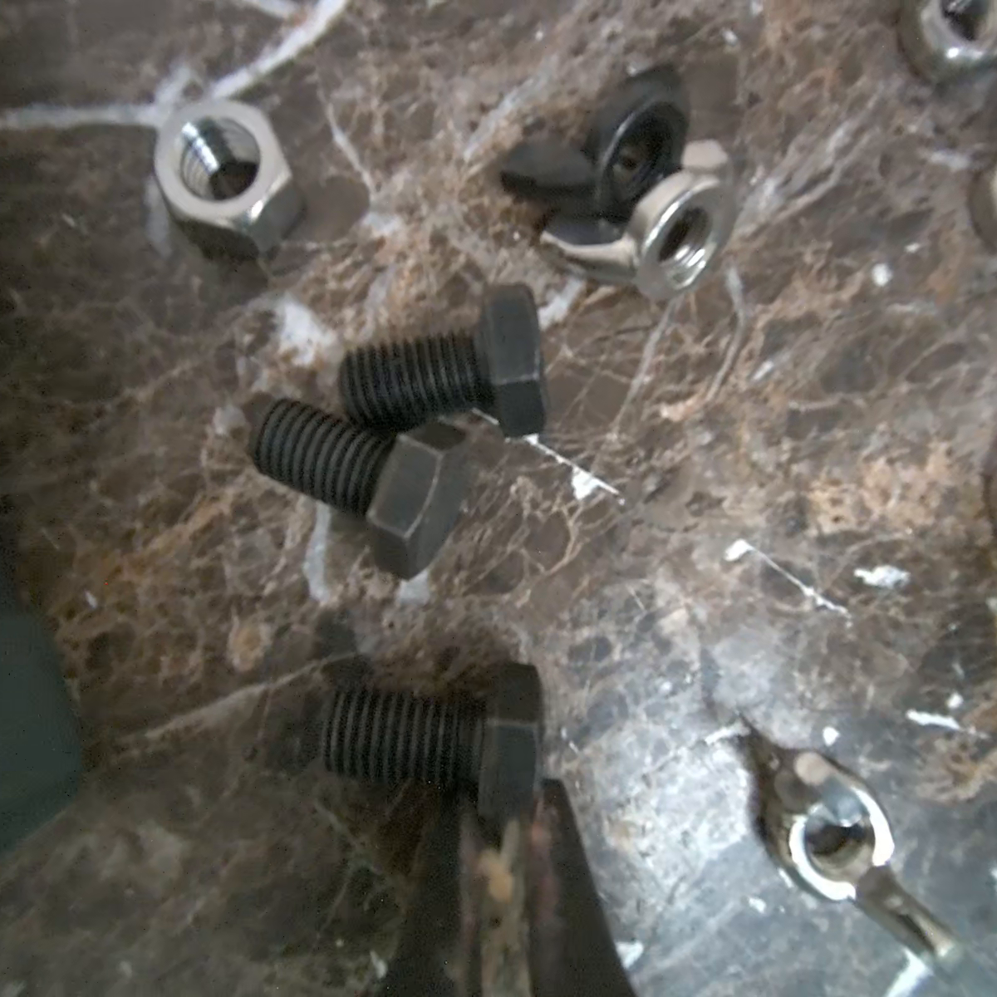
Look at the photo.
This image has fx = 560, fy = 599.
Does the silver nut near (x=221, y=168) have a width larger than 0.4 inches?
Yes.
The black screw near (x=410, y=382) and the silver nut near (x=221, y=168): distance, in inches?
It comes to 2.1 inches.
